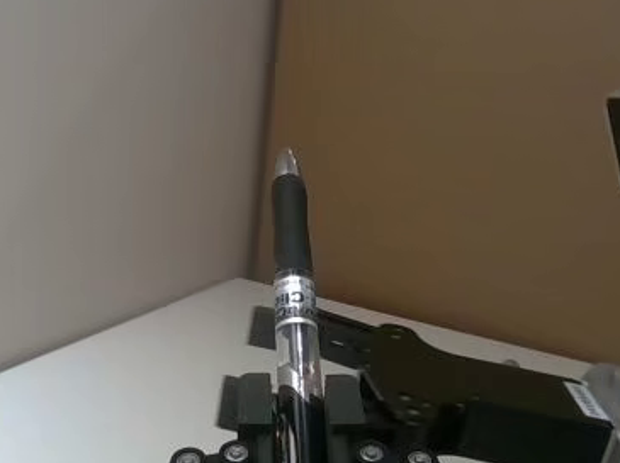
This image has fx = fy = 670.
In the real scene, pixel 97,267 and pixel 355,292 are separated by 32.7 centimetres, point to point.
The vector from pixel 586,245 to pixel 124,399 has a length of 48.1 centimetres.
Pixel 586,245 lies at roughly 69.5 centimetres from the camera.
Seen from the camera, pixel 33,104 lies at a depth of 49.5 centimetres.
The distance between the lens and pixel 534,219 is 71.1 centimetres.
Pixel 45,355 has a depth from the camera of 55.9 centimetres.
